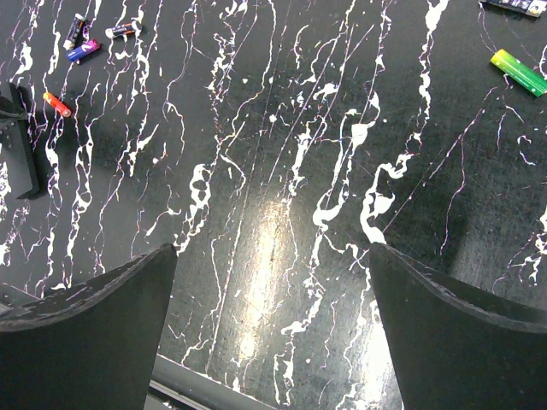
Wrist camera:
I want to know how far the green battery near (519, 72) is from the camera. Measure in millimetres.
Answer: Around 236 millimetres.
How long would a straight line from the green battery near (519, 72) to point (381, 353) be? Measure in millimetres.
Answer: About 235 millimetres apart.
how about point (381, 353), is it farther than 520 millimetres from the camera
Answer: No
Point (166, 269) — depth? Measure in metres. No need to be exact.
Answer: I'd estimate 0.14 metres.
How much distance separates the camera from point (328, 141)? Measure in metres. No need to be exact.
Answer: Roughly 0.29 metres from the viewpoint.
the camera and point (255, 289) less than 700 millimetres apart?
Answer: Yes
